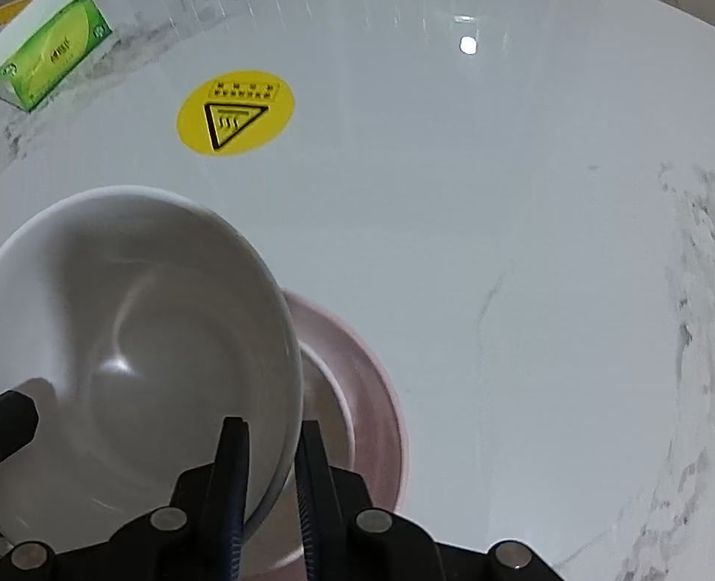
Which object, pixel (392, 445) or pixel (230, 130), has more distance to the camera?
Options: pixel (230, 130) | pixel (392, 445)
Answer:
pixel (230, 130)
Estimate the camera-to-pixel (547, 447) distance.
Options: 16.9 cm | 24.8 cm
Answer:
24.8 cm
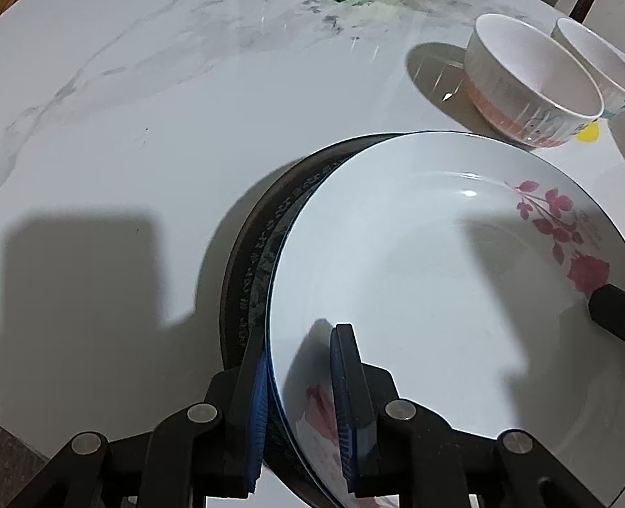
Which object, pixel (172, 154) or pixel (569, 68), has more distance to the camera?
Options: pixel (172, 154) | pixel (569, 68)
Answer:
pixel (569, 68)
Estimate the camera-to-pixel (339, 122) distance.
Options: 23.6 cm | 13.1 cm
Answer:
23.6 cm
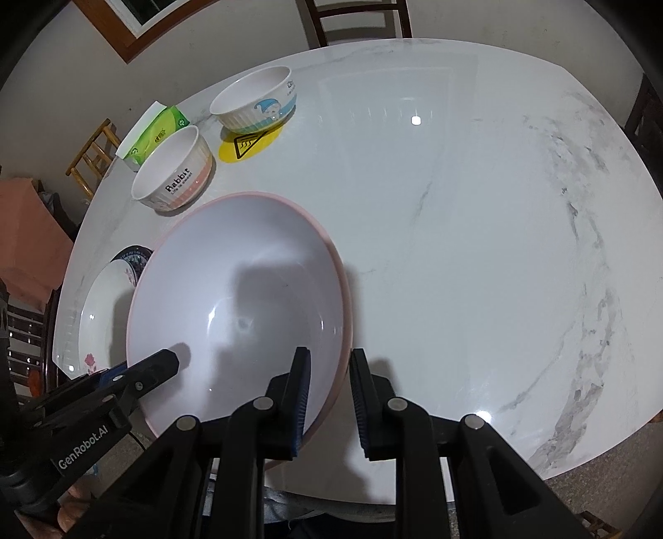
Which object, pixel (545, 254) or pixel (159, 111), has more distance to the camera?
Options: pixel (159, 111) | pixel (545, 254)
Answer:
pixel (159, 111)
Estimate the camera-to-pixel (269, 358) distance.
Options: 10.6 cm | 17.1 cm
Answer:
17.1 cm
